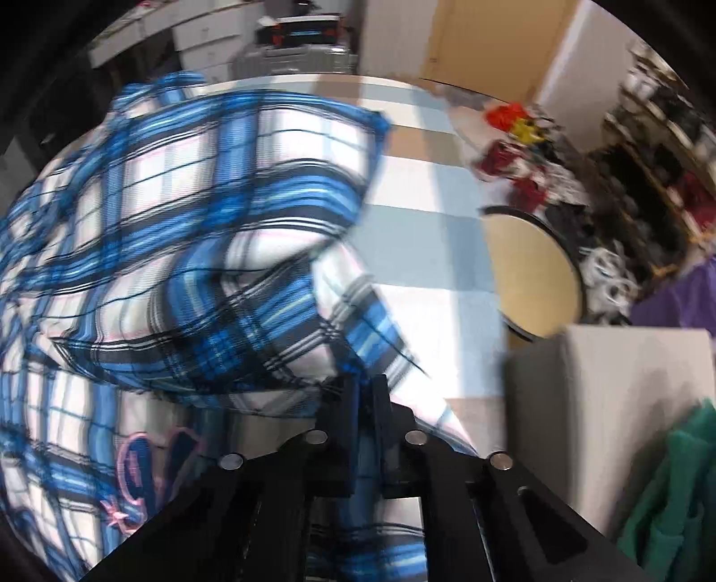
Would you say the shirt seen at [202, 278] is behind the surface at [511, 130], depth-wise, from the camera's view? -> no
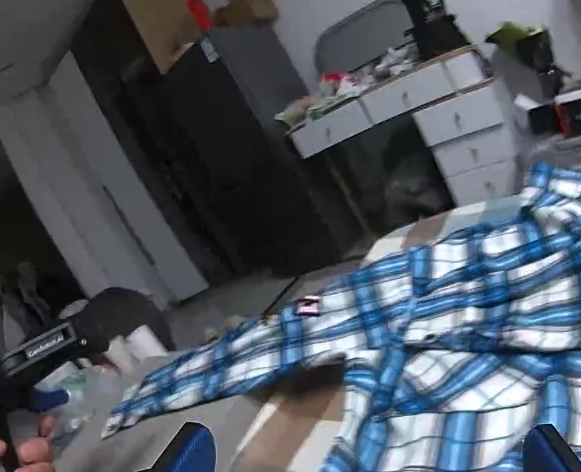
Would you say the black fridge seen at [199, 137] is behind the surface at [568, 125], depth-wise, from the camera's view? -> yes
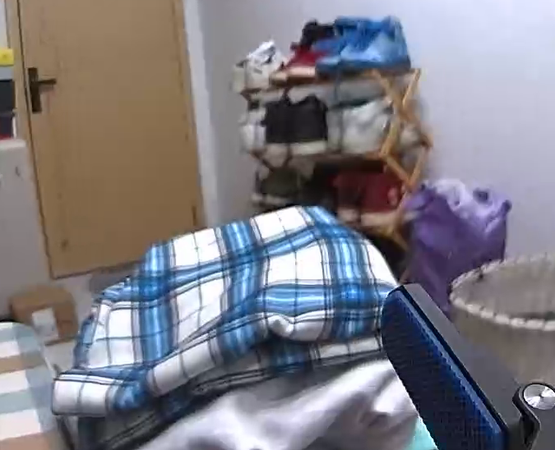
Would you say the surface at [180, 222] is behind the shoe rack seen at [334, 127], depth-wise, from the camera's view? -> yes
